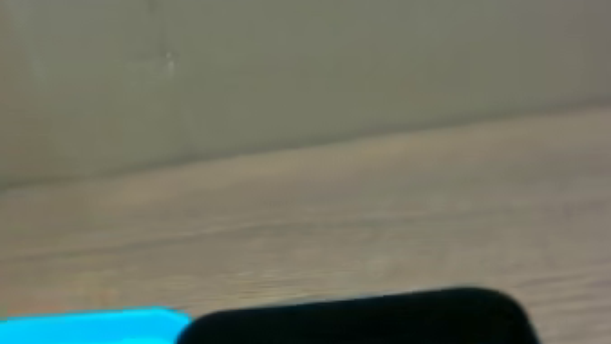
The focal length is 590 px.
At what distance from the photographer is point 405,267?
1.384 ft

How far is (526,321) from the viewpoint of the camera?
29.9 cm

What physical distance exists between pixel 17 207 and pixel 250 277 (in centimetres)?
33.3

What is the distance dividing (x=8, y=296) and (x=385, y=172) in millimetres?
349

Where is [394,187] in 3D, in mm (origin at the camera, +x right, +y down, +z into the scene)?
(76, 14, 525)

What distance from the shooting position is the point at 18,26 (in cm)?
58.3

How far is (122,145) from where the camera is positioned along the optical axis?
648 mm

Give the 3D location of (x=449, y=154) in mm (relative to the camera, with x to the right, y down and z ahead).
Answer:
(130, -15, 561)

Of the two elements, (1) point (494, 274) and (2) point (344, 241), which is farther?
(2) point (344, 241)

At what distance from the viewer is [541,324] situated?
1.163 feet

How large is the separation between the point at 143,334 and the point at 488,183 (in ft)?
0.99

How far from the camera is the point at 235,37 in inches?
23.06

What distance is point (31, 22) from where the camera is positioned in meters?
0.58

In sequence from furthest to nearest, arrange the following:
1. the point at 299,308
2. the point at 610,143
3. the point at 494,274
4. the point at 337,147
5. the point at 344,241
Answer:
1. the point at 337,147
2. the point at 610,143
3. the point at 344,241
4. the point at 494,274
5. the point at 299,308

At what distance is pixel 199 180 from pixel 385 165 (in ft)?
0.62

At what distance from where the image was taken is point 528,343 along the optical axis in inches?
11.63

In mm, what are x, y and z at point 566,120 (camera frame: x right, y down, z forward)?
(243, -48, 584)

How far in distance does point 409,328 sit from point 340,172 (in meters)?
0.25

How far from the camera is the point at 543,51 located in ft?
1.93

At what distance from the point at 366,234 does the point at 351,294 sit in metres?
0.07

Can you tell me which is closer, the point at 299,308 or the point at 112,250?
the point at 299,308

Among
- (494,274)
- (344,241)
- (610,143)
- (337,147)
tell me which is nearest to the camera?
(494,274)

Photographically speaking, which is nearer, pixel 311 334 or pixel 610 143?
pixel 311 334
